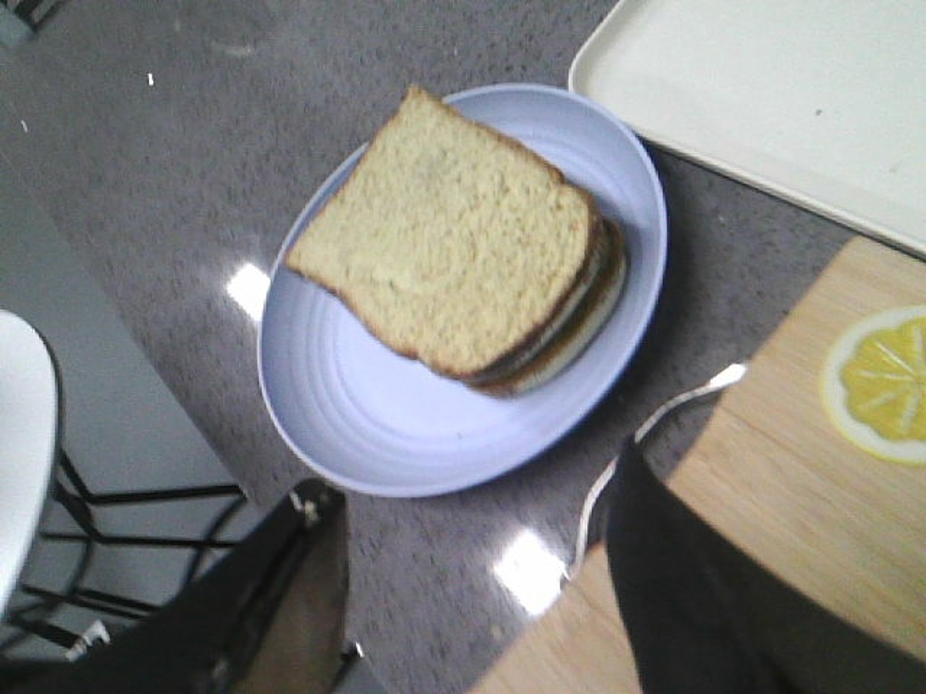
<question>To tow the lemon closer to the centre of the photo, which side of it should the rope be tied to, right or left?</question>
<answer>Left.</answer>
<question>If you covered the right half of this photo with your hand, would most of the lemon still be visible?</question>
<answer>No.</answer>
<question>With the camera held level facing north, which way from centre lies the white tray located at <796, 97>, east or west?</question>
<answer>East.</answer>
<question>To keep the part of the white tray located at <796, 97> in the shot while discarding one half, left or right, which half goes?</question>
<answer>Left.</answer>
<question>After exchanging the two side halves of this picture, would the right half contain the part of the cutting board located at <831, 516>?</question>
<answer>No.</answer>
